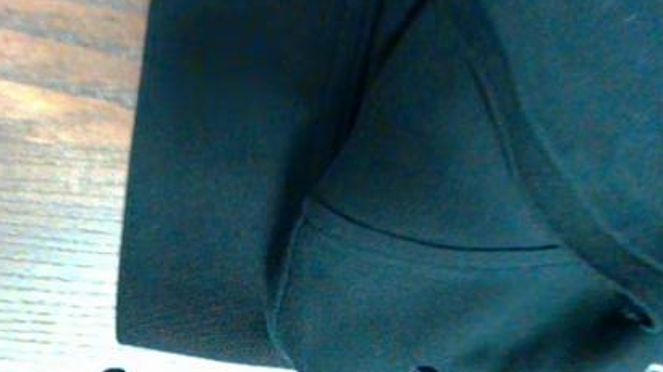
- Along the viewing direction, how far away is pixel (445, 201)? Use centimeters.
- About 17.3 centimeters from the camera.
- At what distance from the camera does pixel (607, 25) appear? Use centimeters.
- It's about 18.2 centimeters away.
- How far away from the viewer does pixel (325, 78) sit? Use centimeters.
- Roughly 16.6 centimeters from the viewpoint.
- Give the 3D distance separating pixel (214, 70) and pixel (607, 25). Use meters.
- About 0.127 meters apart.
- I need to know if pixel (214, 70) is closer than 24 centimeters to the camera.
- yes
